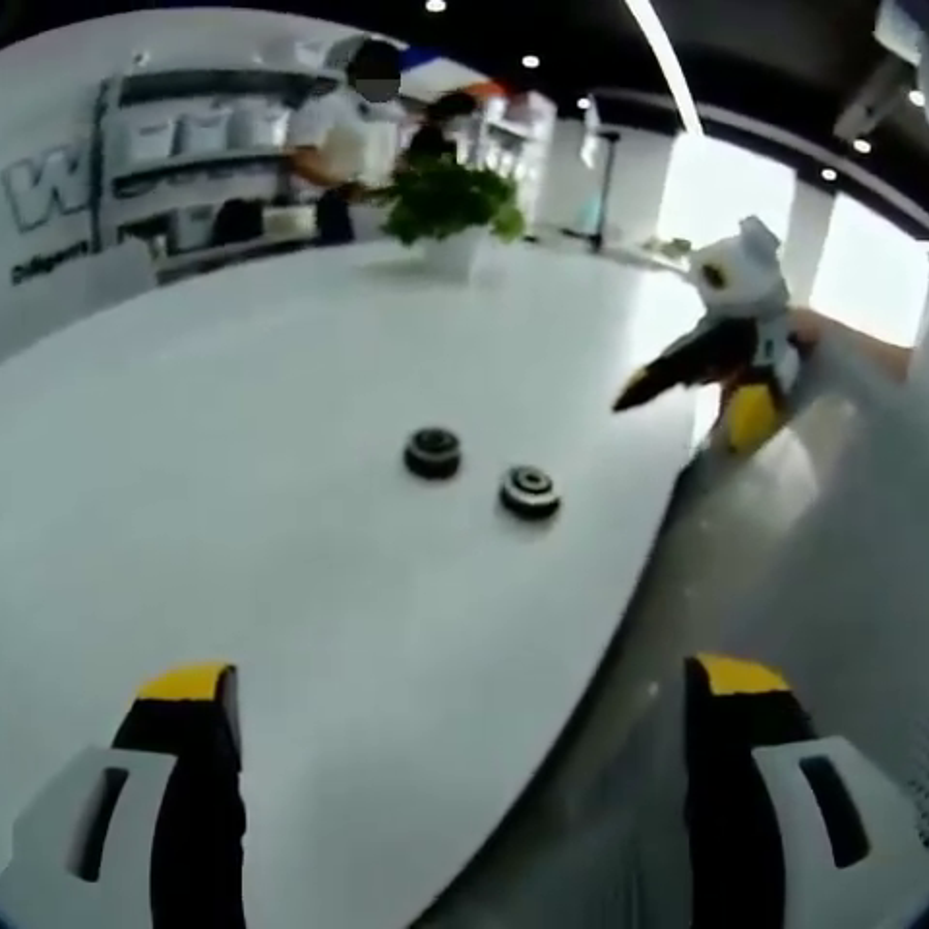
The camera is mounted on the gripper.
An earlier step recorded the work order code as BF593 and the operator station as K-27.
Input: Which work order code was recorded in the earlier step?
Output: The work order code recorded in the earlier step was BF593.
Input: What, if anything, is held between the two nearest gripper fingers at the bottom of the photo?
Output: The nearest gripper fingers are open and are not holding anything.
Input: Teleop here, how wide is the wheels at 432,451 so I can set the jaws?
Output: 0.042 metres
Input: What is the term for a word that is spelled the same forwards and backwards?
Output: A word that is spelled the same forwards and backwards is called a palindrome.
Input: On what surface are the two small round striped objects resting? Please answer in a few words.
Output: A smooth white tabletop.
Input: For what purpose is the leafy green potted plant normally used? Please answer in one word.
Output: Decoration
